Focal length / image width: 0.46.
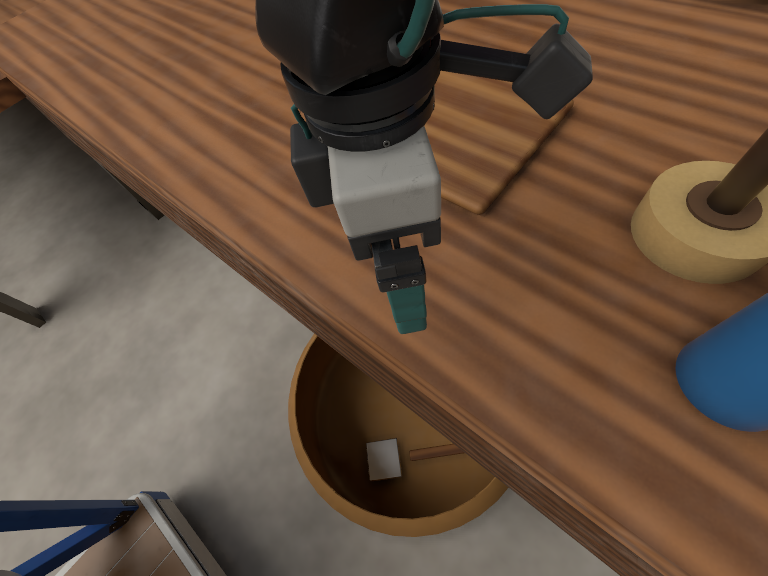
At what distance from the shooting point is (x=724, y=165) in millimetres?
418

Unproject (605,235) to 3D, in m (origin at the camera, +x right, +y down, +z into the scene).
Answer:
(0.270, -0.064, 0.450)

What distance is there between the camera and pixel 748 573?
286mm

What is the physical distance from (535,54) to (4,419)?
6.118 feet

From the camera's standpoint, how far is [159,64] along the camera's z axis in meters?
0.828

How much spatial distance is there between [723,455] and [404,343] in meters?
0.304

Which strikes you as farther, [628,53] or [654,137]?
[628,53]

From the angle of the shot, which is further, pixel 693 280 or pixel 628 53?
pixel 628 53

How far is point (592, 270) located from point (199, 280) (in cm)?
141.4

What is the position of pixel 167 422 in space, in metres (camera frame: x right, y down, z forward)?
(-0.698, 0.433, 1.190)

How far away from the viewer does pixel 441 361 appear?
1.323 feet

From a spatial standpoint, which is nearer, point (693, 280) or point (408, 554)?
point (693, 280)

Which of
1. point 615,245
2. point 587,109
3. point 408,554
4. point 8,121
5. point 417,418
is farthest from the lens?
point 8,121

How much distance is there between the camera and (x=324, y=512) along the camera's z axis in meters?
1.001

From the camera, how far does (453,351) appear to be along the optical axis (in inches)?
16.01

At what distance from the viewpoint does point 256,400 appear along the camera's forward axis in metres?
1.183

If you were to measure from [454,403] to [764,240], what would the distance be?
34.8 centimetres

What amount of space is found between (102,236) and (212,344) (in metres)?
0.866

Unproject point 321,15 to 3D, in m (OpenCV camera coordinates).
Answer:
(-0.020, -0.087, 0.118)

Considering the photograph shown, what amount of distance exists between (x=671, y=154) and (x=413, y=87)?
523 mm

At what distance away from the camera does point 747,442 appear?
328 mm

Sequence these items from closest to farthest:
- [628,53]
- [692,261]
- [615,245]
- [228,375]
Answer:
[692,261]
[615,245]
[628,53]
[228,375]

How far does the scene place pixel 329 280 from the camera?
18.76 inches
